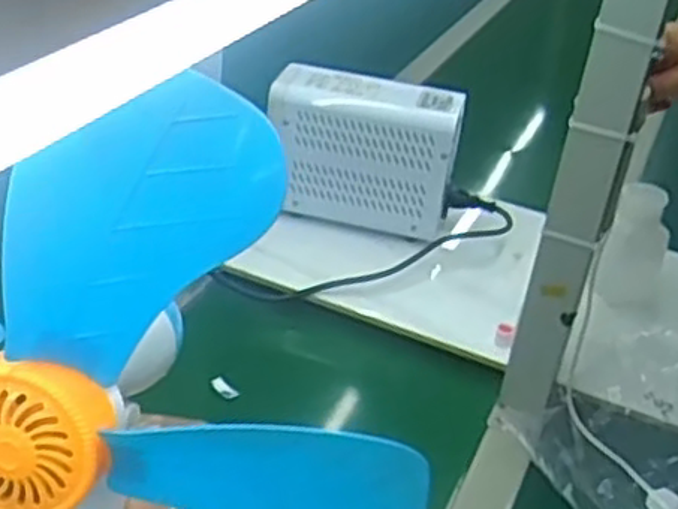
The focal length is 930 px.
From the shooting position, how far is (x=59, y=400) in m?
0.349

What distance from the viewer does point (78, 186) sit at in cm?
33.5

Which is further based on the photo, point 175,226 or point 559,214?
point 559,214

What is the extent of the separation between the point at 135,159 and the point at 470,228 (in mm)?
684

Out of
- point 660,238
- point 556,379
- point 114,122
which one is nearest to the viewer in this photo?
point 114,122

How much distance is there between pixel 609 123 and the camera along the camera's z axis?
2.097 feet

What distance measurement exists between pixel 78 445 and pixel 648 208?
66.5 cm

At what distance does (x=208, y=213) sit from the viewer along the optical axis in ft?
1.127

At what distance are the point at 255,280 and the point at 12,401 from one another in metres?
0.553

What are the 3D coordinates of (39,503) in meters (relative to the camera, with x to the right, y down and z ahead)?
(-0.118, 0.098, 0.360)

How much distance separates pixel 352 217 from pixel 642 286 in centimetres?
29.7

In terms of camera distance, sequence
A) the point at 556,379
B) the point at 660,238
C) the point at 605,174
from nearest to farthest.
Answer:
the point at 605,174, the point at 556,379, the point at 660,238

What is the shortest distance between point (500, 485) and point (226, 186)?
0.443 m

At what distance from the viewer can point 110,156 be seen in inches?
13.14

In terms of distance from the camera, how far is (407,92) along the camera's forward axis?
36.84 inches

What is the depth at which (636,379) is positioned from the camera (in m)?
0.816

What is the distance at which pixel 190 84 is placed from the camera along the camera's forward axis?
1.076 feet

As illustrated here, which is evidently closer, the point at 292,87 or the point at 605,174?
the point at 605,174

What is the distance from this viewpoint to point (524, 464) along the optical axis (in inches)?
28.26

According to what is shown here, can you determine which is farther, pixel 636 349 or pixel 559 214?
pixel 636 349

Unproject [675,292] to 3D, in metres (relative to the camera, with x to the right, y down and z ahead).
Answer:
(0.351, 0.040, 0.981)

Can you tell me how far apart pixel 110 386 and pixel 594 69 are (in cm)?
41.1

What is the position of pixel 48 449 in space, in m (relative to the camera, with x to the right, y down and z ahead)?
(-0.112, 0.075, 0.353)
